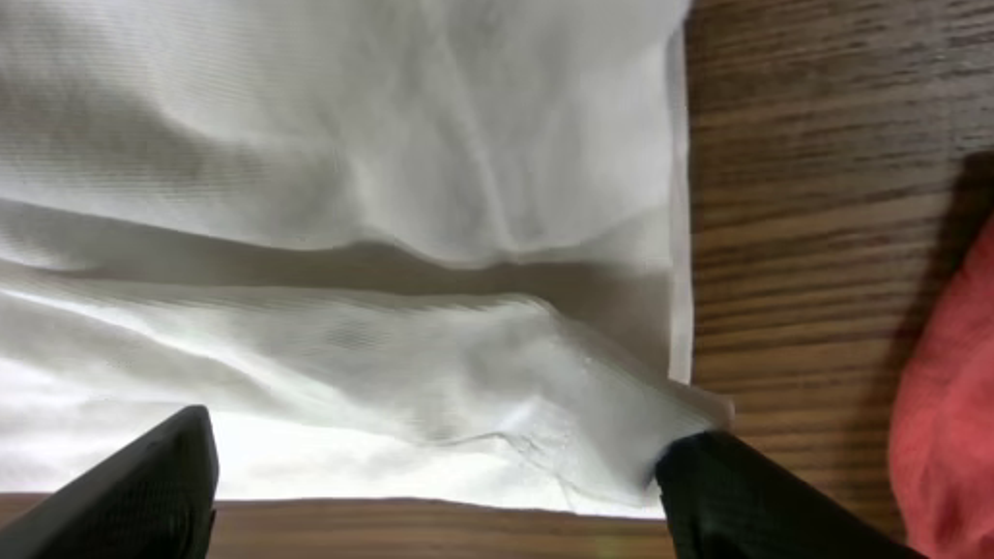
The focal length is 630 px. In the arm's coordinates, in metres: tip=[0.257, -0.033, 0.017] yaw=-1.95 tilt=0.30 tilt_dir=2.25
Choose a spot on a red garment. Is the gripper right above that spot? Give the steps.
Red garment: at (983, 432)
Spot straight below the gripper: (467, 333)
Error right in the picture ≈ 0.093 m
Error up in the picture ≈ -0.015 m
Picture right, in the arm's axes = (cos(yaw), sin(yaw)) = (cos(-1.95), sin(-1.95)) = (-0.370, -0.929)
Picture up, in the arm's axes = (-sin(yaw), cos(yaw)) = (0.929, -0.370)
Move = error right × picture right + error up × picture up = 0.093 × (-0.370, -0.929) + (-0.015) × (0.929, -0.370) = (-0.048, -0.081) m
Goal = tip + move = (0.257, -0.033) + (-0.048, -0.081) = (0.209, -0.114) m
Length of the move = √((-0.048)² + (-0.081)²) = 0.094 m
Lined up (within 0.02 m)? 0.094 ≥ 0.02, so no
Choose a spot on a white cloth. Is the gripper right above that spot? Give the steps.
White cloth: at (260, 103)
Spot straight below the gripper: (467, 333)
Error right in the picture ≈ -0.032 m
Error up in the picture ≈ 0.040 m
Picture right, in the arm's axes = (cos(yaw), sin(yaw)) = (cos(-1.95), sin(-1.95)) = (-0.370, -0.929)
Picture up, in the arm's axes = (-sin(yaw), cos(yaw)) = (0.929, -0.370)
Move = error right × picture right + error up × picture up = -0.032 × (-0.370, -0.929) + 0.040 × (0.929, -0.370) = (0.049, 0.015) m
Goal = tip + move = (0.257, -0.033) + (0.049, 0.015) = (0.306, -0.018) m
Length of the move = √(0.049² + 0.015²) = 0.051 m
Lined up (within 0.02 m)? 0.051 ≥ 0.02, so no
